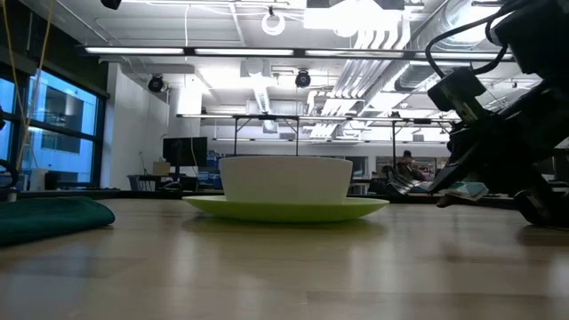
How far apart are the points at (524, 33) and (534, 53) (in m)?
0.023
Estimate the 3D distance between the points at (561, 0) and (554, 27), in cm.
2.2
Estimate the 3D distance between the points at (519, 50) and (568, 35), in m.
0.036
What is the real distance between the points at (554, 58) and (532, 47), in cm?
2.1
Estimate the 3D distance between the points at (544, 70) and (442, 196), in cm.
16.7
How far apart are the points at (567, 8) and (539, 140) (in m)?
0.120
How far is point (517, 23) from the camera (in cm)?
27.9
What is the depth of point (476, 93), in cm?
27.0
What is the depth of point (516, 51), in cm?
29.7
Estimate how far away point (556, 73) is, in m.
0.298
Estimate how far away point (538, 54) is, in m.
0.281
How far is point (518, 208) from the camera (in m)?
0.316
